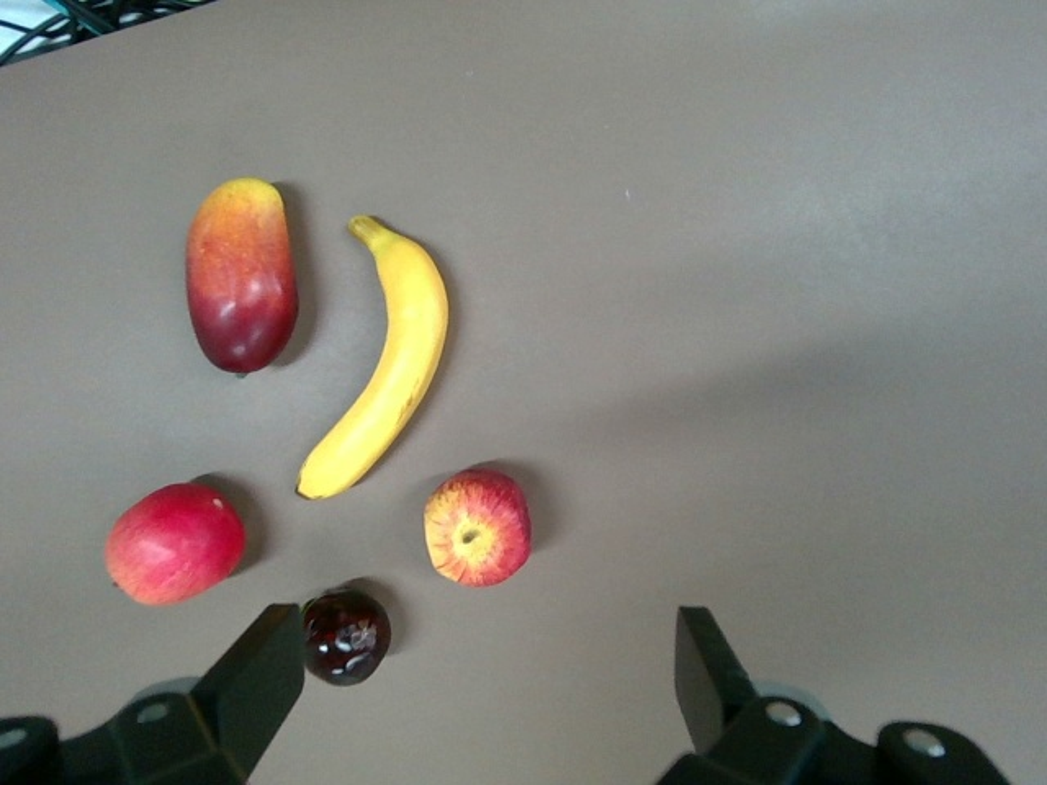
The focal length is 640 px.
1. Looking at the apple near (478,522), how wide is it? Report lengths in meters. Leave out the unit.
0.064
